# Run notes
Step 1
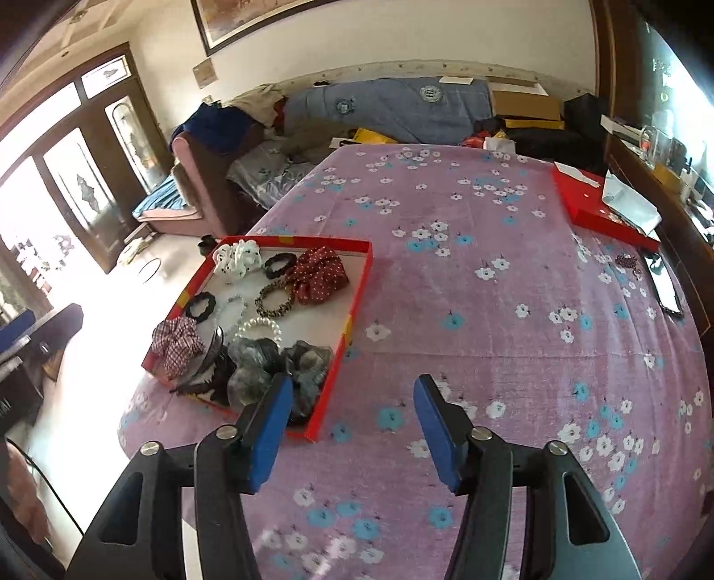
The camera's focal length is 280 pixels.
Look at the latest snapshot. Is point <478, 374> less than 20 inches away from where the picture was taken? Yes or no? Yes
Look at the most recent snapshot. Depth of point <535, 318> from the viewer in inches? About 11.0 inches
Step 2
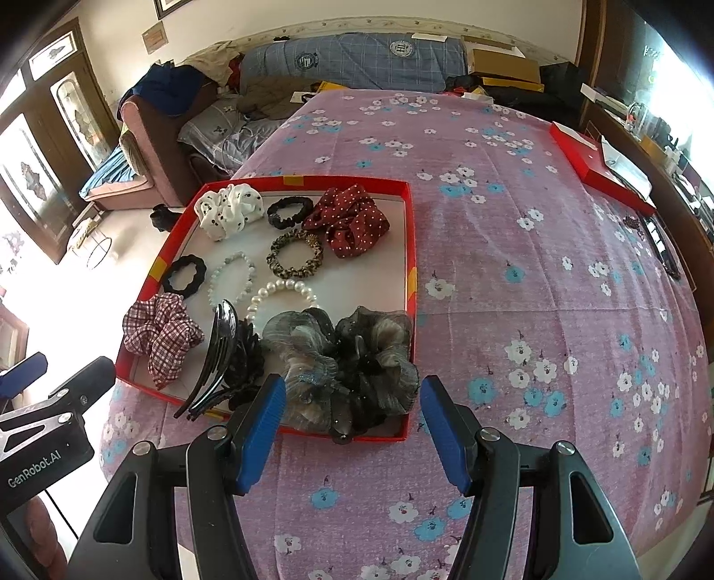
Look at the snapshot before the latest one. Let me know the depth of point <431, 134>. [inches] About 51.5 inches
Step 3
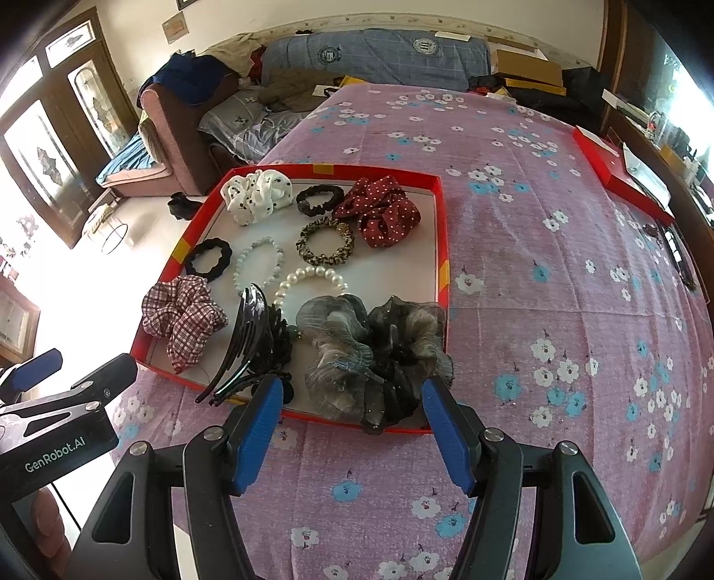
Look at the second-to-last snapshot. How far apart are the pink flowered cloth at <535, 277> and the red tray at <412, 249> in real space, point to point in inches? About 5.7 inches
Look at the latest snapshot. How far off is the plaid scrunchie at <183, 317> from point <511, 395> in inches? About 10.6 inches
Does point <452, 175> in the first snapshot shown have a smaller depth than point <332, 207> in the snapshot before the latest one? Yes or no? No
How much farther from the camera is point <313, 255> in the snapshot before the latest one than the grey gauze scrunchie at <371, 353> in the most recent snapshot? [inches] 3.9 inches
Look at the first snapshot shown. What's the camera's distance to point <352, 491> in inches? About 8.1 inches
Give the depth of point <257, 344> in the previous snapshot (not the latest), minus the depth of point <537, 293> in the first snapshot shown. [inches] -3.7 inches
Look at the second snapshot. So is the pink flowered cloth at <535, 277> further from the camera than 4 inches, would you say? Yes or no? Yes
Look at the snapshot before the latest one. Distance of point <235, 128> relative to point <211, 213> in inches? About 56.3 inches
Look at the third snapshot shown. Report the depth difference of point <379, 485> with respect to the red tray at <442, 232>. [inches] About -3.1 inches
